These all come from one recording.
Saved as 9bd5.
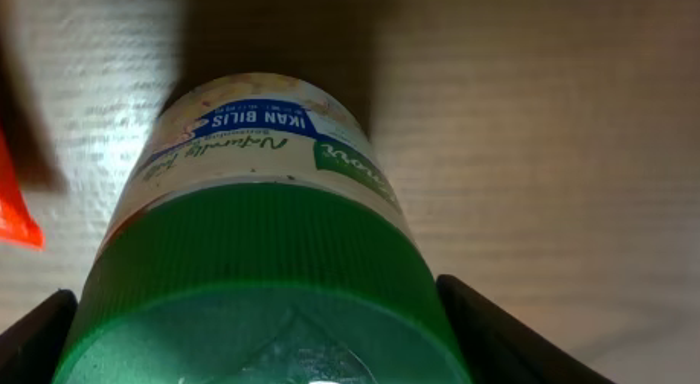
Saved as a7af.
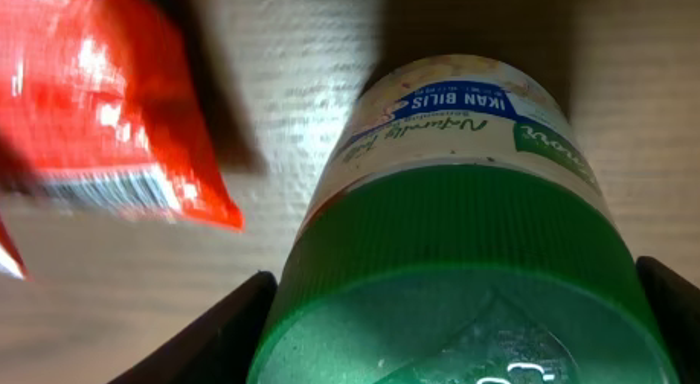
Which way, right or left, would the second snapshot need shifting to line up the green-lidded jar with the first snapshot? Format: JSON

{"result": "left"}

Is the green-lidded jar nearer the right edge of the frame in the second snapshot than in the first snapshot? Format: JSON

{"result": "yes"}

